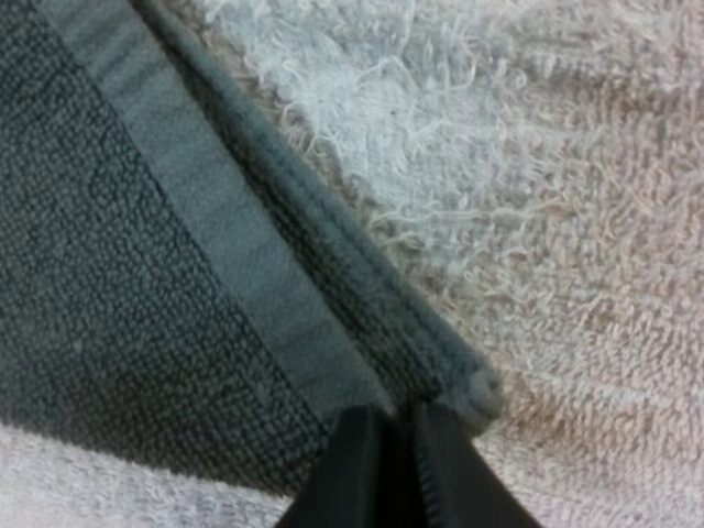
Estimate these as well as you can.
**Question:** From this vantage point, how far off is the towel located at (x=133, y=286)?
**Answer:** About 15.2 centimeters.

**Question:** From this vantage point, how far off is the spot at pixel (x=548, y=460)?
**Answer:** About 16.8 centimeters.

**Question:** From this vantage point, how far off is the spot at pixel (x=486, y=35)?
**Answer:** About 14.2 centimeters.

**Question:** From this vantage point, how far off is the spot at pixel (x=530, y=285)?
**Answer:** About 15.6 centimeters.

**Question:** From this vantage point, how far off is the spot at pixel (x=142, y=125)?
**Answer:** About 14.6 centimeters.

